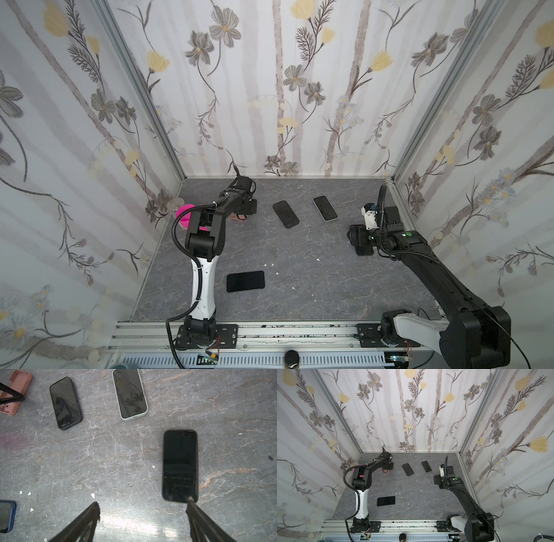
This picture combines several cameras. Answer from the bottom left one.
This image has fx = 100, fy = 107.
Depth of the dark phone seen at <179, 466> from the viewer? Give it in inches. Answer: Somewhere near 8.5 in.
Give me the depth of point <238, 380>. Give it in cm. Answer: Roughly 23.6 cm.
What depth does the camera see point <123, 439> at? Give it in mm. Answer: Maybe 253 mm.
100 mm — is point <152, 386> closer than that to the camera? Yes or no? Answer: no
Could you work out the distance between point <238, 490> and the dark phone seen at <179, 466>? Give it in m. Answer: Approximately 0.123 m.
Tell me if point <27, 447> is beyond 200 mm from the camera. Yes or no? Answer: yes
